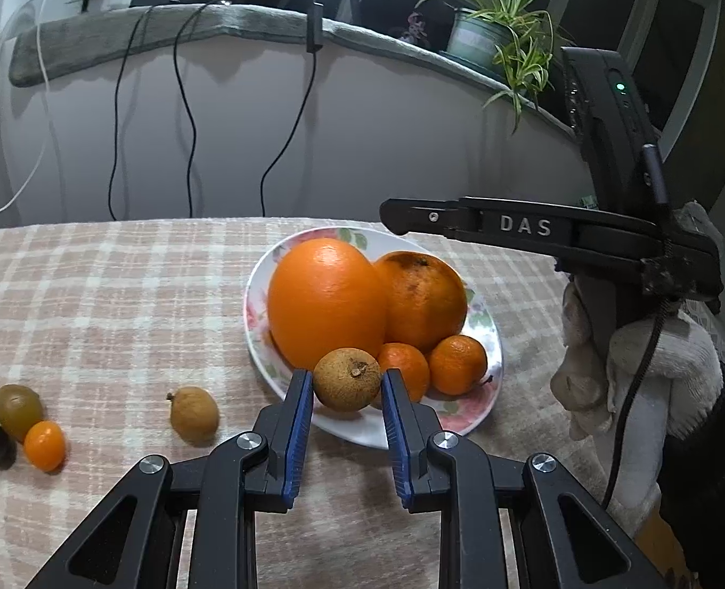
What's the camera depth reading for the brown longan at (348,379)? Use a full sentence. Answer: From where the picture was taken, the brown longan at (348,379) is about 4.5 in away.
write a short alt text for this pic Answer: A table with a checked cloth, assorted fruit and a handheld device marked DAS, seen from a gripper's camera.
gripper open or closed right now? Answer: Partly open, around a fruit
which is nearer, the flowered white plate at (483,316) or the potted plant at (487,36)
Use a full sentence. Answer: Of the flowered white plate at (483,316) and the potted plant at (487,36), the lower depth value goes to the flowered white plate.
is the checked cloth at (87,313) behind pixel (533,345) depth-wise Answer: no
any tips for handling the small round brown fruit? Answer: Squeeze it lightly from both sides, just enough to stop it slipping, so the skin doesn't split.
